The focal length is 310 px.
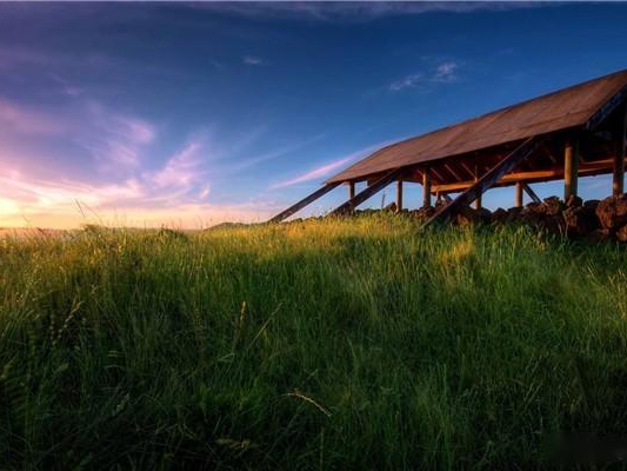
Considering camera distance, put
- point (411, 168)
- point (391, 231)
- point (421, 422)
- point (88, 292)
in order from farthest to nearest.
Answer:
point (411, 168), point (391, 231), point (88, 292), point (421, 422)

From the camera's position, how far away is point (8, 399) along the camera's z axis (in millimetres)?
1543

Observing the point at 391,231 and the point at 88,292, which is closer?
the point at 88,292

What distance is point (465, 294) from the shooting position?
106 inches

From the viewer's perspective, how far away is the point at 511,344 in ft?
7.03

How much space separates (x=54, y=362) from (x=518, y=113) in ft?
35.3

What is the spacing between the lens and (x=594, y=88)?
7.13 metres

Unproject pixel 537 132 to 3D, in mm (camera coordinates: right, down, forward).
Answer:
(4609, -2113, 6293)

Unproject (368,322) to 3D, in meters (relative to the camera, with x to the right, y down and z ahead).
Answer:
(0.44, 0.68, 2.45)

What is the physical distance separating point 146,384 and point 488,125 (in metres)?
10.5

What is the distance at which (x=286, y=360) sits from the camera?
6.36 feet

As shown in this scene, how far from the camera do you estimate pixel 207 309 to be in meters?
2.45

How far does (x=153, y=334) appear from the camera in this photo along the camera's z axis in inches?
81.9

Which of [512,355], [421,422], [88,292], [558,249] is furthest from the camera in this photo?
[558,249]

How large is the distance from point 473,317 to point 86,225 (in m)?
4.51

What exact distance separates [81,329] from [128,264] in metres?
0.95

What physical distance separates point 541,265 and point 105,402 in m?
4.02

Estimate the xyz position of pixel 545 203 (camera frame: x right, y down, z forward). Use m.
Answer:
(4.19, -0.58, 5.51)

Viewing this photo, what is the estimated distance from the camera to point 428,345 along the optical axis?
2.17 metres

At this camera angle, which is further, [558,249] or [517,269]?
[558,249]

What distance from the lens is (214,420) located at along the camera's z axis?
142cm

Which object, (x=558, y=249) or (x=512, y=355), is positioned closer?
(x=512, y=355)

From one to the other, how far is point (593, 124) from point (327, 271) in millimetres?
6185
